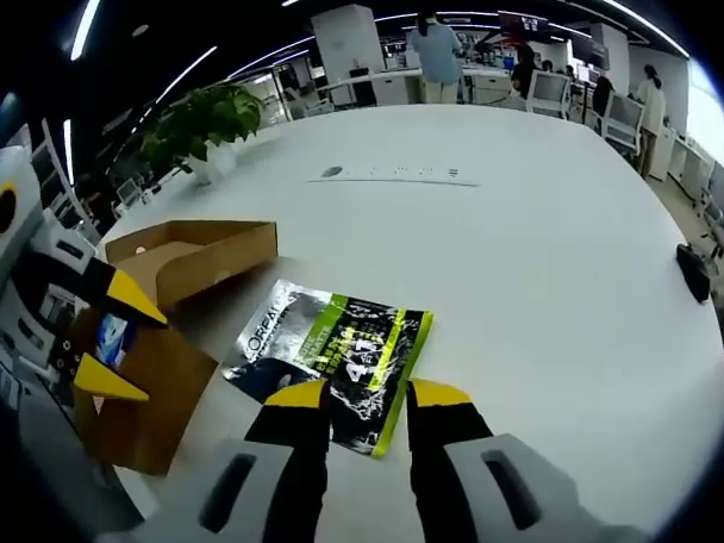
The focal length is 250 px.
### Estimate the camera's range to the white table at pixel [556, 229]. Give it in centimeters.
22.8

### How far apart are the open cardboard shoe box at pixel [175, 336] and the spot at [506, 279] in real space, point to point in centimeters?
29.5

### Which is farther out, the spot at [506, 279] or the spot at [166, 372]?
spot at [506, 279]

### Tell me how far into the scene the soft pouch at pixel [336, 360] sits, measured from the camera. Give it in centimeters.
18.8

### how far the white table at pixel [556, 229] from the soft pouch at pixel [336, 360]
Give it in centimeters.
27.9

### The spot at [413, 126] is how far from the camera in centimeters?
53.8

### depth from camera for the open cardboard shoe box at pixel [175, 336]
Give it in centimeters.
16.1

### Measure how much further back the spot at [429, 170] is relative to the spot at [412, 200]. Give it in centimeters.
4.8

